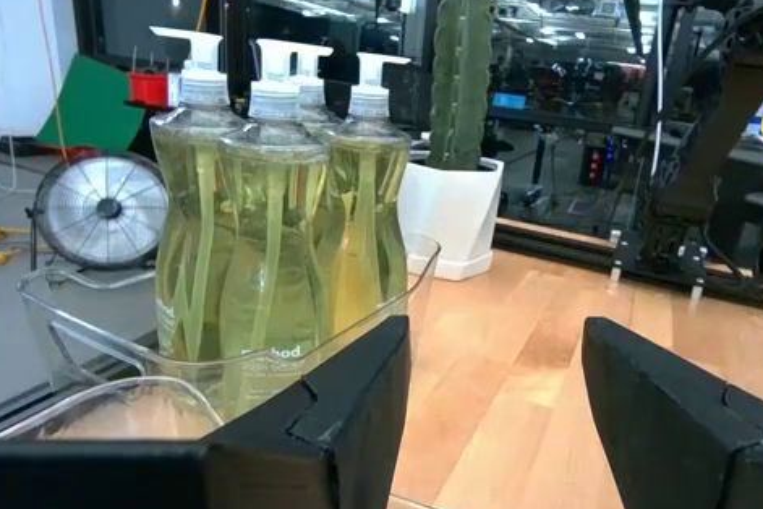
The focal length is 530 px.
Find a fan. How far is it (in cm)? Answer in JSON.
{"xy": [78, 200], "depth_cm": 235.0}
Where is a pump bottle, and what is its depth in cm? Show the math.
Position in the image: (196, 240)
Edges: (196, 33), (196, 359)
Size in the image = 359 - 33 = 326 px
Actual size ~ 20.7 cm
Depth = focal length * actual size / size in the image = 530 * 20.7 / 326 = 33.7 cm
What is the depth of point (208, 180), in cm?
31.3
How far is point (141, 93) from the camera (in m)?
3.315
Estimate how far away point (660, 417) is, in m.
0.073
